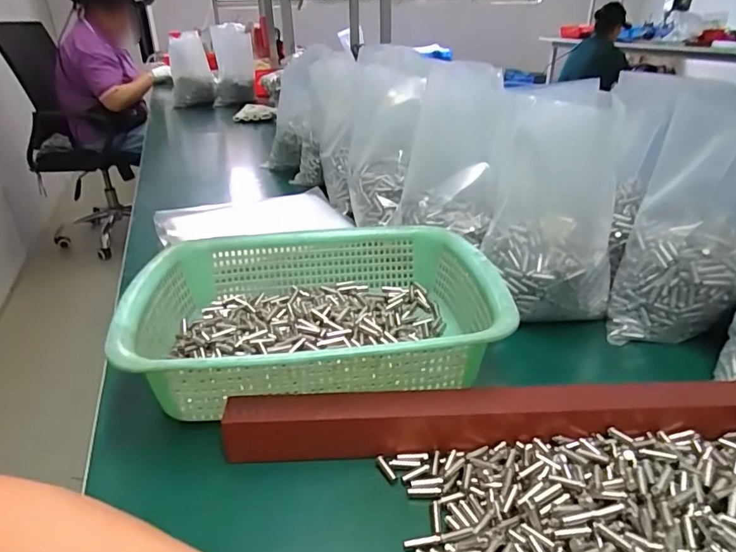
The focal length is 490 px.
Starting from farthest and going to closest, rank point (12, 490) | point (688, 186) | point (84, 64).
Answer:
point (84, 64) > point (688, 186) > point (12, 490)

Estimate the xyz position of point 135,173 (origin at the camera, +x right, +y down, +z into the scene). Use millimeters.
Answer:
(-1186, -520, 2509)

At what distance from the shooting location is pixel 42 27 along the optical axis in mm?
2228

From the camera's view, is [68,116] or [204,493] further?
[68,116]

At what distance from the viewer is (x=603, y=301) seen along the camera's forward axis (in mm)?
493

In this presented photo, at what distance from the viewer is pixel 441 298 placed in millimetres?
509

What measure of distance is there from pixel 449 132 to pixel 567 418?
0.32 metres

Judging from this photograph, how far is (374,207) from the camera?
0.67 m

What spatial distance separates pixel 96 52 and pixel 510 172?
2.12 m

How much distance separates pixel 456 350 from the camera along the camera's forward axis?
350mm

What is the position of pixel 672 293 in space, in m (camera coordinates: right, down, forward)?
(0.277, 0.016, 0.442)

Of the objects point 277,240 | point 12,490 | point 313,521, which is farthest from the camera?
point 277,240

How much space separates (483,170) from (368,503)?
36.8cm

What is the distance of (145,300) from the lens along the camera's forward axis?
1.335 feet

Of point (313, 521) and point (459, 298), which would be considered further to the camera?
point (459, 298)

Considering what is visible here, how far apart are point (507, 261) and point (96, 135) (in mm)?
2319

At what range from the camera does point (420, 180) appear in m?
0.57

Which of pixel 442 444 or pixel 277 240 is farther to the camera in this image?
pixel 277 240

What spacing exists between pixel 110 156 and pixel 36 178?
0.34 meters

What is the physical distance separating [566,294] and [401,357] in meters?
0.20

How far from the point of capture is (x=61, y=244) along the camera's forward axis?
8.324 ft

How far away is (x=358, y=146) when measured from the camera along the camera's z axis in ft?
2.36

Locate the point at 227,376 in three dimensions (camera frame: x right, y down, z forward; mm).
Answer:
(-96, 68, 335)
